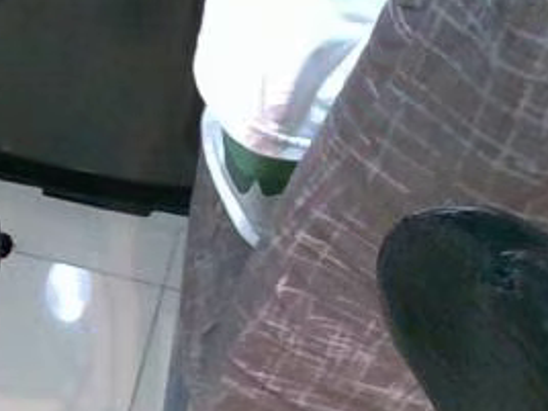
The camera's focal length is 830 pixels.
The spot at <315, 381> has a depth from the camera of 46.4 centimeters.
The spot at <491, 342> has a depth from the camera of 8.1 centimeters.
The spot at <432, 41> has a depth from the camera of 28.8 centimeters.
